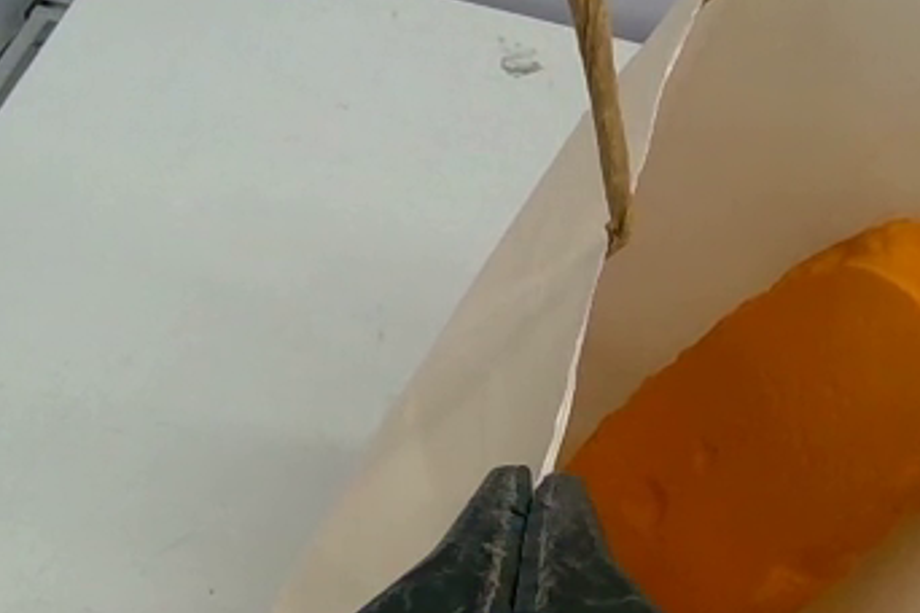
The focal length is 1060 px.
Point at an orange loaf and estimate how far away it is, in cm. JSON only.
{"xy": [840, 396], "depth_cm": 29.6}
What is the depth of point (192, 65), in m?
0.610
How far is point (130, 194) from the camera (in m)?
0.545
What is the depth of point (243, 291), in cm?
52.4
